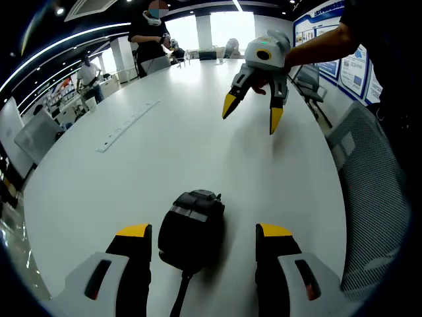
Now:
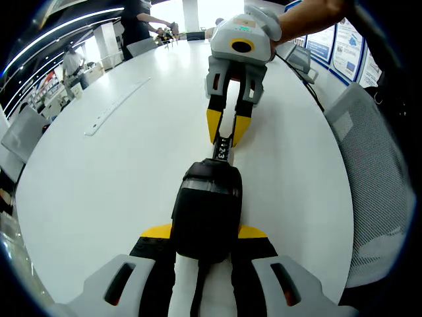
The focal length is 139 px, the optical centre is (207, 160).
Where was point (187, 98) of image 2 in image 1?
[193, 123]
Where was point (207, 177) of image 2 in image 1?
[190, 206]
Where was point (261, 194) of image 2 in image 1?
[252, 218]
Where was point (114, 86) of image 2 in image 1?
[127, 105]
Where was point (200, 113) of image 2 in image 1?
[203, 140]
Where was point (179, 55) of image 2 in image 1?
[190, 77]
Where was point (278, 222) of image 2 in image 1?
hidden
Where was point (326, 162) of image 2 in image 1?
[323, 186]
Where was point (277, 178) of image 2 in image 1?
[270, 204]
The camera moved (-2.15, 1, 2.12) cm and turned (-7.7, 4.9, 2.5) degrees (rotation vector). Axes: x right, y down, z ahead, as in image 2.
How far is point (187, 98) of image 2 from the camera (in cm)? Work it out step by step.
Same point in image 1: (193, 123)
Lens distortion: too large to triangulate
Depth ~ 30.4 cm
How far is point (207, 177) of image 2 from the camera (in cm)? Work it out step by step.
Same point in image 1: (190, 206)
Lens distortion: small
Corrected for the turn = (190, 206) rotated by (7.7, -4.9, -2.5) degrees = (180, 187)
Disparity in x = 180 - 207 = -27 px
Pixels from centre = 180 - 207 = -27 px
Depth = (focal length * move right - pixels from centre * move ahead) / disparity = (139 * (-2.15) - (-27) * 2.12) / (-27) = (-298.85 - (-57.24)) / (-27) = -241.61 / (-27) = 8.9 cm
